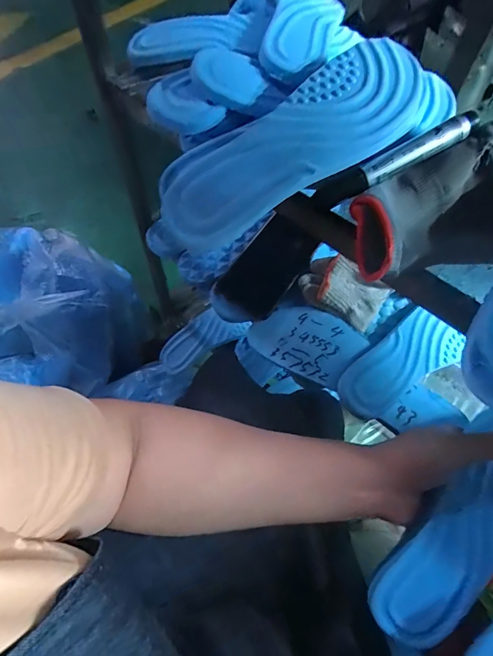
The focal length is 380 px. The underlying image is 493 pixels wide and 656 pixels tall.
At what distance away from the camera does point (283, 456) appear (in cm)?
30.0

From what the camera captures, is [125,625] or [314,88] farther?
[314,88]

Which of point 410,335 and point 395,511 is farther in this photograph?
point 410,335

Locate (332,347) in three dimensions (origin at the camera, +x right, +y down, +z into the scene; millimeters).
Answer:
(96, 22, 424)

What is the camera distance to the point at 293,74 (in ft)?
1.010

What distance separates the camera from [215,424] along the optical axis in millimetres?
328

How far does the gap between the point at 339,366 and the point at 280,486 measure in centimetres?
16.3

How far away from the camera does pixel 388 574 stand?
0.299 metres

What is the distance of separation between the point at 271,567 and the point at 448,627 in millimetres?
160

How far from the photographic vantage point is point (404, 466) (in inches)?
11.41

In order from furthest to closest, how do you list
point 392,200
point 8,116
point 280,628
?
point 8,116
point 280,628
point 392,200

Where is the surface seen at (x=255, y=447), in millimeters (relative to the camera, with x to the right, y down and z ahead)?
(8, 98, 308)

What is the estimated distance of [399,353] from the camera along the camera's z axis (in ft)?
1.370

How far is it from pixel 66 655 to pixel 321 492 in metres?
0.186

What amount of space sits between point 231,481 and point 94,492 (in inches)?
3.85

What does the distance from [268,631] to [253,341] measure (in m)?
0.284

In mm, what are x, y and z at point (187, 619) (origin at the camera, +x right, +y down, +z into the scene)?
(-52, 260, 338)

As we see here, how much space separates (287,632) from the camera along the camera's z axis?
367 millimetres

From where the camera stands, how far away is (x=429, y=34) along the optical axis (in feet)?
1.637

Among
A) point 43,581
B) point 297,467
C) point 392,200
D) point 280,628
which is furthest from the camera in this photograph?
point 280,628

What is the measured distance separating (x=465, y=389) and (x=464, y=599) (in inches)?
8.25

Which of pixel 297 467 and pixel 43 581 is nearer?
pixel 43 581

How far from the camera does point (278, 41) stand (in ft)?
1.034
